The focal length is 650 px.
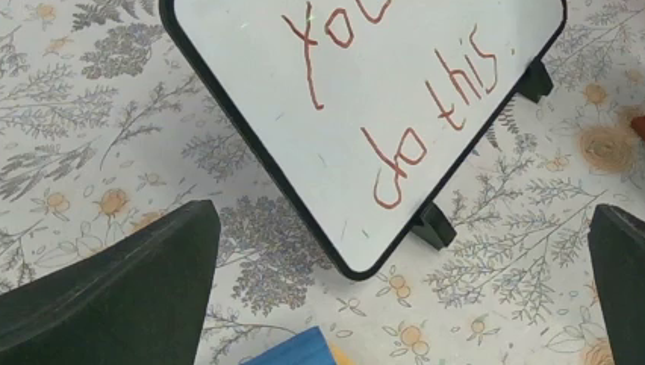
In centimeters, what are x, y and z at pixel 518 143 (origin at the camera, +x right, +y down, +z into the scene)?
(15.0, -3.0, 48.2)

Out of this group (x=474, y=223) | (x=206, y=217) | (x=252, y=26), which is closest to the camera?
(x=206, y=217)

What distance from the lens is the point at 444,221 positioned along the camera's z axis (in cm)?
41.6

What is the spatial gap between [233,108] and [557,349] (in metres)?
0.25

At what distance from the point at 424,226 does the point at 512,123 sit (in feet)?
0.44

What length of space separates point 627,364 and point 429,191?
0.31 metres

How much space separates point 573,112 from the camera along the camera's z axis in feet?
1.63

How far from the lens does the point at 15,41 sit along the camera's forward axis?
0.55 meters

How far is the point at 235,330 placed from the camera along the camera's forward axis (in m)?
0.41

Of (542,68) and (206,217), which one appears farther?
(542,68)

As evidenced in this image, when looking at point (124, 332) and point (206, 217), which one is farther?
point (206, 217)

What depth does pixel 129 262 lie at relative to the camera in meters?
0.11

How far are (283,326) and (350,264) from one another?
6.0cm

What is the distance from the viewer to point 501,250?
0.43m

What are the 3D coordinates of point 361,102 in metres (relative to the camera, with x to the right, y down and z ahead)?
(0.024, -0.047, 0.383)

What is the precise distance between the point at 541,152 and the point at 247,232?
0.22 metres

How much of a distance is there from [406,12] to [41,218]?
27.8 cm

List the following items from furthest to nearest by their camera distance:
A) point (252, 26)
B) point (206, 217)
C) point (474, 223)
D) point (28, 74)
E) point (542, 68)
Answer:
point (28, 74) → point (542, 68) → point (474, 223) → point (252, 26) → point (206, 217)

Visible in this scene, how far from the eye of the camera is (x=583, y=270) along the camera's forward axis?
424 millimetres

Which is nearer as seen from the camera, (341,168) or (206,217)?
(206,217)

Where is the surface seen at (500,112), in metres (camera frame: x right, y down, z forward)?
(0.132, -0.051, 0.467)

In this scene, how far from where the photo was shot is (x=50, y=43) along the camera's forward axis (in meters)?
0.55

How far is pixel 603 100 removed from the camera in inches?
19.81
